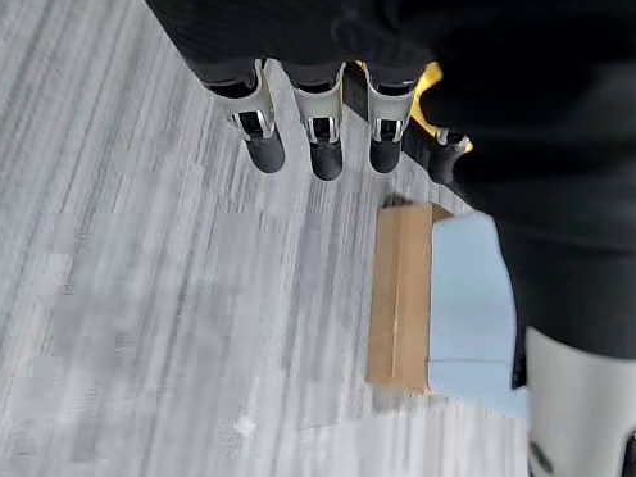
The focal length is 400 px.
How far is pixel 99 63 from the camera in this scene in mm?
560

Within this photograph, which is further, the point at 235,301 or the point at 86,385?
the point at 235,301

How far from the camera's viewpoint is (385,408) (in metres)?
0.85

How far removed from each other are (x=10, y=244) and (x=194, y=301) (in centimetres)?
22.1

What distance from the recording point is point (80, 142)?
0.53 metres

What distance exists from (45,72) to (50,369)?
35.3 centimetres

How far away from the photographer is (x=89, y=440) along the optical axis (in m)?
0.50

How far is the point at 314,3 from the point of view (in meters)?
0.07

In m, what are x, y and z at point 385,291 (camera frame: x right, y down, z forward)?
(0.144, 0.114, 0.841)

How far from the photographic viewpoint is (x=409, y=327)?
78.6 centimetres

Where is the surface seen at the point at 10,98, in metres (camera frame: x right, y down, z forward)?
(-0.348, -0.159, 0.495)

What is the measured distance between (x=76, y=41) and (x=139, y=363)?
1.372 ft

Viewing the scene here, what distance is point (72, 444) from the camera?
485 millimetres

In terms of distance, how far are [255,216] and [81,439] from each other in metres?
0.38

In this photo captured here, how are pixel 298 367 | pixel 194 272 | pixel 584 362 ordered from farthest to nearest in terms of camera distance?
pixel 298 367
pixel 194 272
pixel 584 362

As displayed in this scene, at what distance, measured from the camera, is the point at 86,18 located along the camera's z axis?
0.56 metres

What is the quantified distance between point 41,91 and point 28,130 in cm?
5.1

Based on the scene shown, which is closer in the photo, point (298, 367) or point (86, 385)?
point (86, 385)

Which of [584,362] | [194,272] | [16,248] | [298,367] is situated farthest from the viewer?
[298,367]

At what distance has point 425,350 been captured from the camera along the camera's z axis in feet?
2.48

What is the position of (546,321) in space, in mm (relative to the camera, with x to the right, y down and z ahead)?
(41, 15, 69)

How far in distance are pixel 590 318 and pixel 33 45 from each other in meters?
0.64

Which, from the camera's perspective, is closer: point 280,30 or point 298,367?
point 280,30
